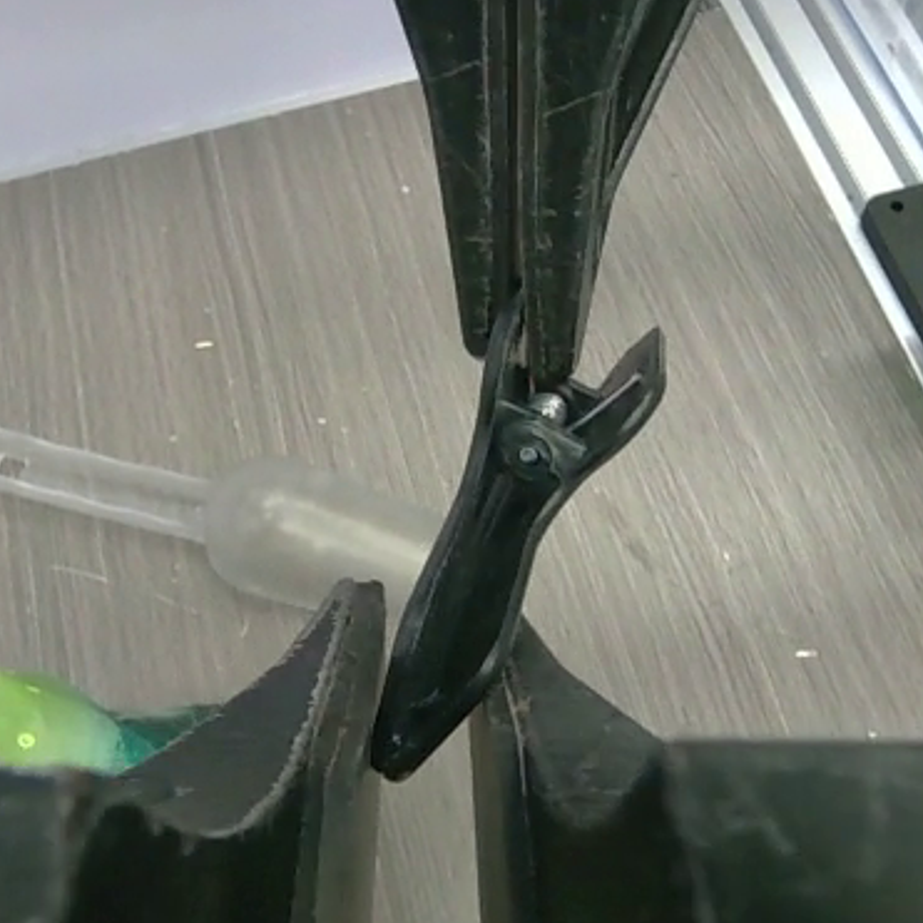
Measure how far the black plastic clip is from the gripper's fingertips. [cm] A rough figure will do.

4 cm.

